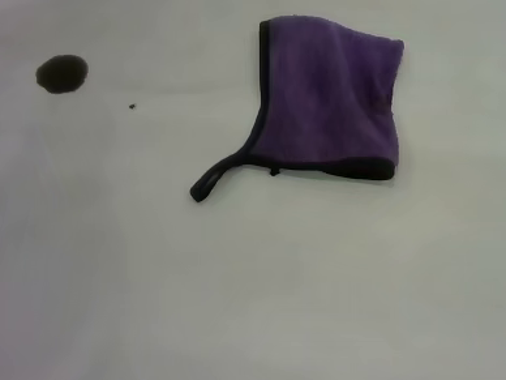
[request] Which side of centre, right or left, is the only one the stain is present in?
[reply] left
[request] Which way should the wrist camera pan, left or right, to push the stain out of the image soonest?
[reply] right
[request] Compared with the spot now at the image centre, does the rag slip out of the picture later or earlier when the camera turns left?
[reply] earlier
